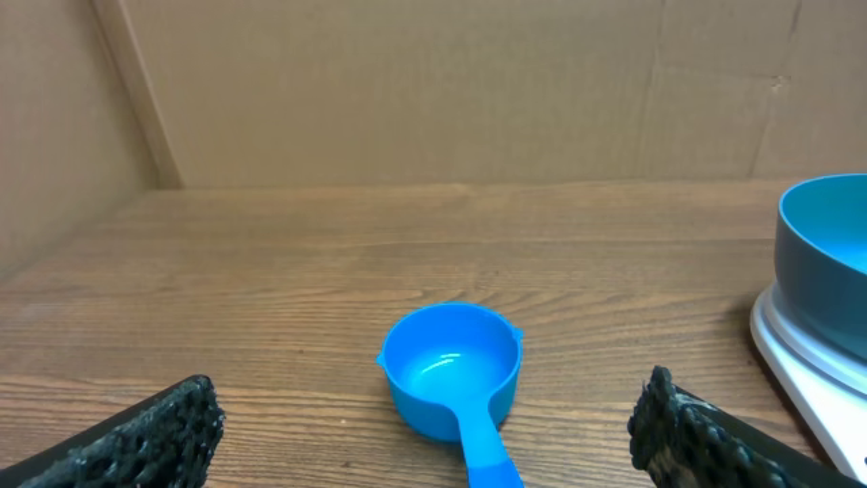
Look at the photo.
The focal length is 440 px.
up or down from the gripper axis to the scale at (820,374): down
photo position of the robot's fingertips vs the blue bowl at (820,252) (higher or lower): lower
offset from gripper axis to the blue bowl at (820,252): 21.4 centimeters to the right, 3.8 centimeters down
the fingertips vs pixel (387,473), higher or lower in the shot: higher
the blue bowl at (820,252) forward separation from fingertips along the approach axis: 14.5 centimeters
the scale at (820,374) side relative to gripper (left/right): right
